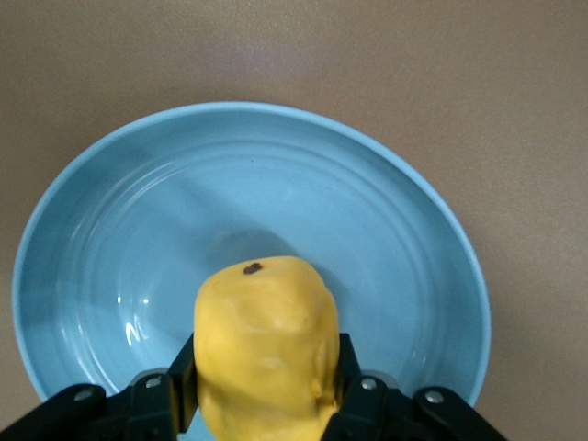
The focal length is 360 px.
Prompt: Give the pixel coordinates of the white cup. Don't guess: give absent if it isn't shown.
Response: absent

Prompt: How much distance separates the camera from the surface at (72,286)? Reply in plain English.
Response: The surface at (72,286) appears at a camera distance of 6.3 in.

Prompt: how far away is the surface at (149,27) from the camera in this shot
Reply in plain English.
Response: From the viewpoint of this photo, the surface at (149,27) is 5.5 in away.

